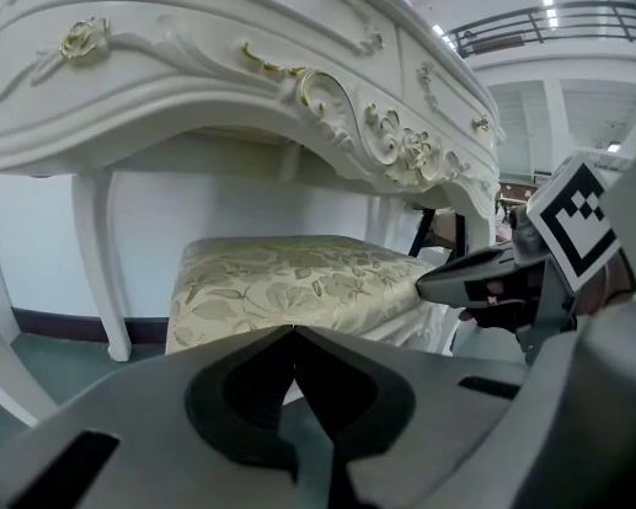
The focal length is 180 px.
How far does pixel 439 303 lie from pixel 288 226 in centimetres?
48.7

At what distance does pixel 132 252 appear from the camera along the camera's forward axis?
1.177ft

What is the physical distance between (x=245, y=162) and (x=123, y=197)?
34.1 cm

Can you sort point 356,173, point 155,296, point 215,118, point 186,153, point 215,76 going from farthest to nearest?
point 155,296 > point 186,153 > point 356,173 > point 215,118 > point 215,76

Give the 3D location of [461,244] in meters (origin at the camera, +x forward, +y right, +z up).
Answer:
(0.518, 0.449, 0.024)

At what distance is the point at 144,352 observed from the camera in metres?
0.416

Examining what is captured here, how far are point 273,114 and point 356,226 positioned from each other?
681 mm

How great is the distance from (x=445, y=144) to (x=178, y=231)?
0.590m

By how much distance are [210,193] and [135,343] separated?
0.552 metres

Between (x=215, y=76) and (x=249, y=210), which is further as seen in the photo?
(x=249, y=210)

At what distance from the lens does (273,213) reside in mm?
544

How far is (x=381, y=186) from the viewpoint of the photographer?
0.169 metres

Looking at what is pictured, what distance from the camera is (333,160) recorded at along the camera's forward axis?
0.455ft

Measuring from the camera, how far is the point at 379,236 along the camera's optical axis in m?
0.743

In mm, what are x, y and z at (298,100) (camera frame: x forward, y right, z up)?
(90, -9, 93)

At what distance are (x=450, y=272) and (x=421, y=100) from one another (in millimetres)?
191

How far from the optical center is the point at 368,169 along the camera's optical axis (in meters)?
0.144

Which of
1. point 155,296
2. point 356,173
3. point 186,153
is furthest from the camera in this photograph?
point 155,296

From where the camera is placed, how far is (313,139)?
0.117 metres

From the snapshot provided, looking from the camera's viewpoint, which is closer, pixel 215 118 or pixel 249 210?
pixel 215 118

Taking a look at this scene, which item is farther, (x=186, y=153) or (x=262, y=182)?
(x=262, y=182)

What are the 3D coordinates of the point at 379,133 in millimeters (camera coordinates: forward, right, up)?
(135, 54, 99)

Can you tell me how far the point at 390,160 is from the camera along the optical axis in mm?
148
